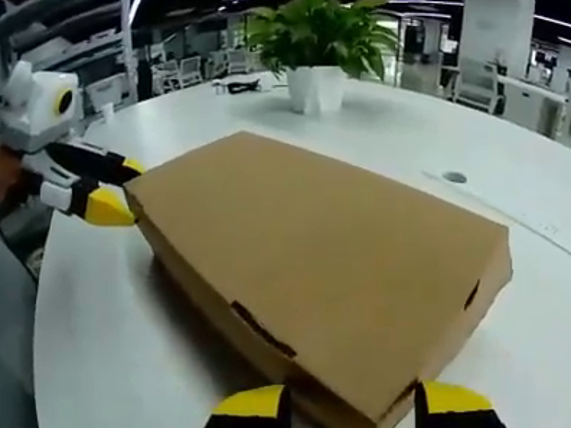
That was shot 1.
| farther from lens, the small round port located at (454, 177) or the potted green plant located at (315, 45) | The potted green plant |
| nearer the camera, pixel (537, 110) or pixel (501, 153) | Pixel (501, 153) |
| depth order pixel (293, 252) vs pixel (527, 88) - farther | Pixel (527, 88) |
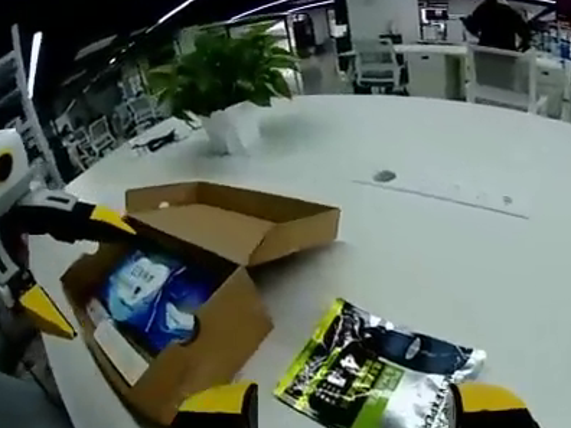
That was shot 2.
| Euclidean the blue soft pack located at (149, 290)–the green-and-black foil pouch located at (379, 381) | 11.2 inches |
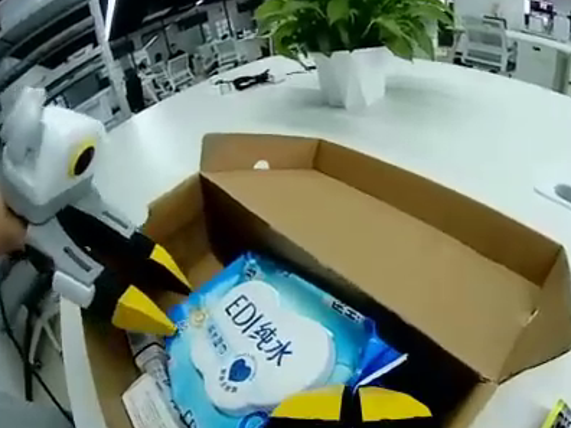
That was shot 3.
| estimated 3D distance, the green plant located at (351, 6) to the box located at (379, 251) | 17.9 inches |
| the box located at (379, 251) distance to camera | 7.3 inches |
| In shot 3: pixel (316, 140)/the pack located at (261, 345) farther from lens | Pixel (316, 140) |
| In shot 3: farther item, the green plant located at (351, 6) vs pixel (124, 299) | The green plant located at (351, 6) |
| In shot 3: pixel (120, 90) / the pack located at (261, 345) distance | 87.0 inches |
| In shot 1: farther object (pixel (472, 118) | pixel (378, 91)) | Pixel (378, 91) |
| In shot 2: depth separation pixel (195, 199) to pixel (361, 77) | 102.3 inches |
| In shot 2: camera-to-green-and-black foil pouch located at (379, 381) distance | 8.7 inches |
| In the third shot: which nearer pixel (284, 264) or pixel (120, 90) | Pixel (284, 264) |
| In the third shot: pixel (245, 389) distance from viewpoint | 5.5 inches |
